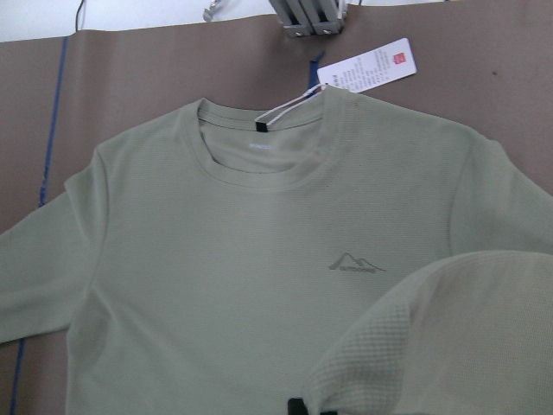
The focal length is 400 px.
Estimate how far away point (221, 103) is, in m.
0.494
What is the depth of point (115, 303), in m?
0.518
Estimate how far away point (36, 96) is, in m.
0.610
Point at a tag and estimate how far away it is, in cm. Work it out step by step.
Location: (390, 62)
Edges: (328, 84), (411, 54)
Span in pixels = √((411 − 328)² + (84 − 54)²) = 88 px
Physical span ≈ 9.1 cm
Distance from the camera = focal length × physical span ÷ span in pixels = 400 × 9.1 ÷ 88 = 41.4 cm
